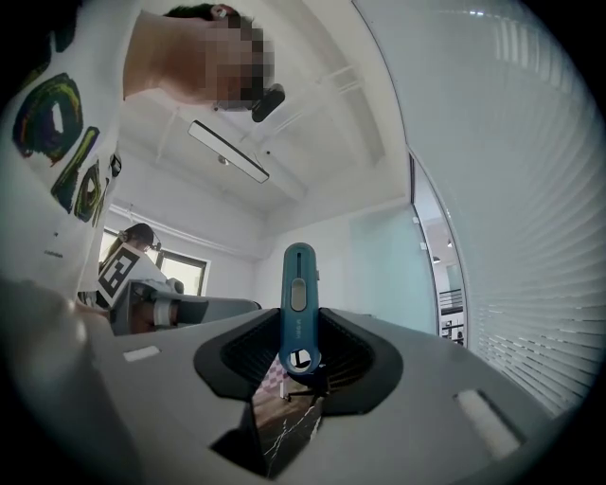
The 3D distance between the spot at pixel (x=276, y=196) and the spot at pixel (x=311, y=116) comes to 6 ft.
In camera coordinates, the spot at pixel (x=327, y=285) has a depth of 7 ft.
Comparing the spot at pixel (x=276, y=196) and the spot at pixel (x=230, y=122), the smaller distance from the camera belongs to the spot at pixel (x=230, y=122).
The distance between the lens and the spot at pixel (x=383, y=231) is 6 ft.
